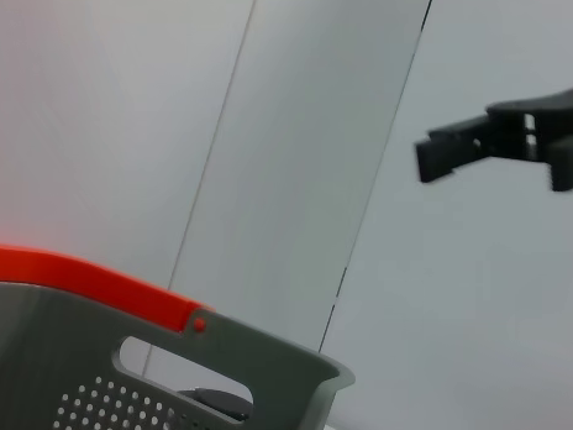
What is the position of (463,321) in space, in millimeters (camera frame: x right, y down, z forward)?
(219, 132, 922)

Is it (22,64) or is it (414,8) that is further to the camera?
(414,8)

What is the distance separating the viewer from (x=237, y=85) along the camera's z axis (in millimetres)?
697

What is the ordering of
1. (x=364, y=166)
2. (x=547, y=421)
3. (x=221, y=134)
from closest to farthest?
(x=221, y=134) → (x=547, y=421) → (x=364, y=166)

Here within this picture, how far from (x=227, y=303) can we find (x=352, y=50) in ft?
1.062

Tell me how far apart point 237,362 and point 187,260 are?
0.788 ft

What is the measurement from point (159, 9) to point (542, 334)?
580 mm

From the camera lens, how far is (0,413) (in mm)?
517

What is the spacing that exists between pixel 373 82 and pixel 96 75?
0.468 metres

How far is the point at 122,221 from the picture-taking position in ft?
2.013

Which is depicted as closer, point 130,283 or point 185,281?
point 130,283

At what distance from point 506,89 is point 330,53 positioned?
0.806 ft

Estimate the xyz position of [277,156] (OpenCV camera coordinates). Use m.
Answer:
(-0.010, -0.062, 0.794)

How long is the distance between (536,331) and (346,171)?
300 millimetres

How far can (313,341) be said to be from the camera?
0.996 meters

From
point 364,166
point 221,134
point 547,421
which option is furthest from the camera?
point 364,166

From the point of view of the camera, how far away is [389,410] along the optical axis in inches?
37.39

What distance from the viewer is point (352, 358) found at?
3.208 feet

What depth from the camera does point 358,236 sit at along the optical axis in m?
0.991

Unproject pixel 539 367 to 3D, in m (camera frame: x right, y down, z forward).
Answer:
(0.297, 0.180, 0.881)

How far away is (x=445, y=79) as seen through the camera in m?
0.963

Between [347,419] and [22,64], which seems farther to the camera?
[347,419]

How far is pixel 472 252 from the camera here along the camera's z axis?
92.7cm
